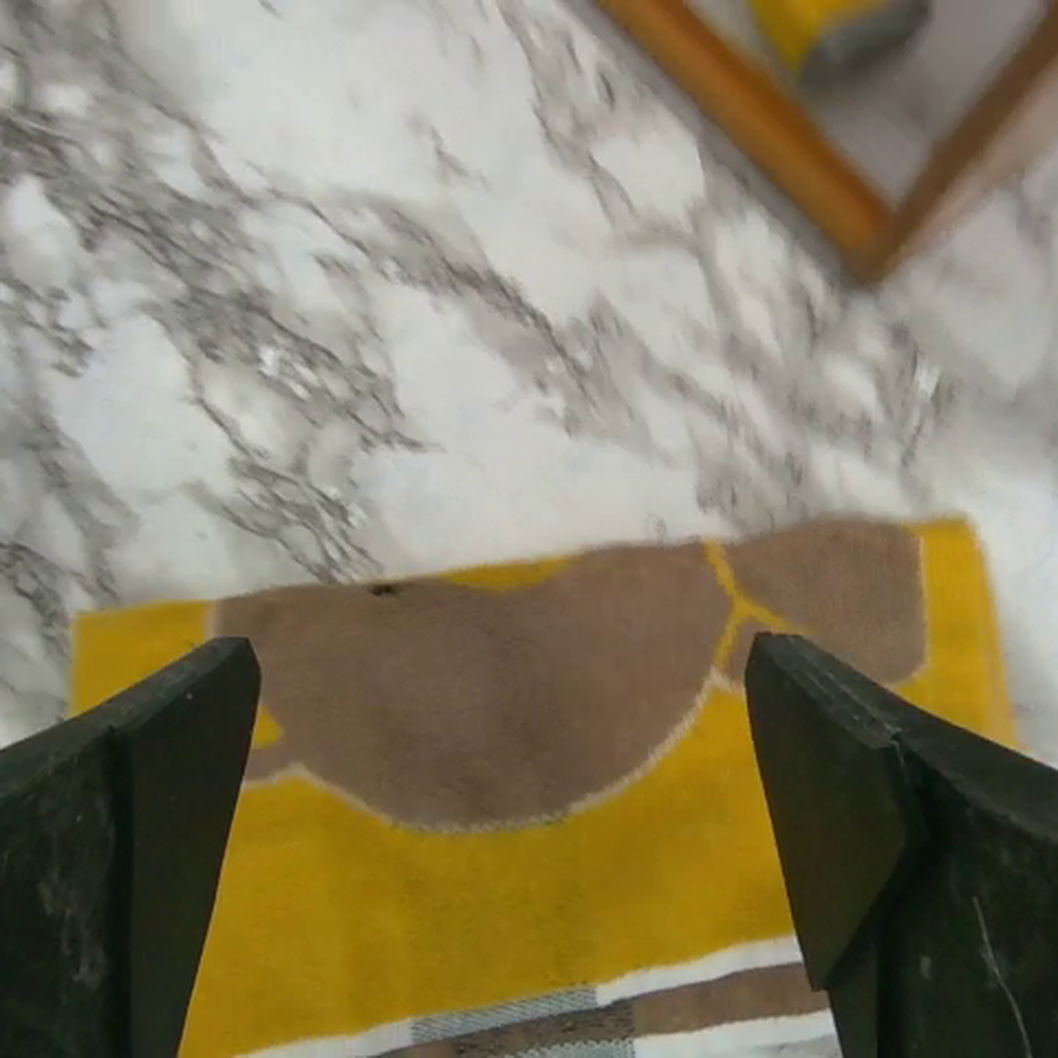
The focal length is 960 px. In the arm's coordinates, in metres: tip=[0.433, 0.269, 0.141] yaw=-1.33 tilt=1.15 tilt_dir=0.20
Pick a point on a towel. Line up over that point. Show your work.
Towel: at (503, 893)
Where the gripper would land: (482, 711)
Offset right in the image ~ 0.005 m
Offset up in the image ~ -0.046 m
Image right, in the arm's axes = (cos(yaw), sin(yaw)) = (cos(-1.33), sin(-1.33)) = (0.238, -0.971)
Image up, in the arm's axes = (-sin(yaw), cos(yaw)) = (0.971, 0.238)
Move = offset right * image right + offset up * image up = 0.005 * (0.238, -0.971) + (-0.046) * (0.971, 0.238) = (-0.043, -0.016) m
Target = tip + move = (0.433, 0.269) + (-0.043, -0.016) = (0.390, 0.253) m
Length of the move = sqrt((-0.043)**2 + (-0.016)**2) = 0.046 m
Lined up before the move (within 0.02 m)? 0.046 >= 0.02, so no
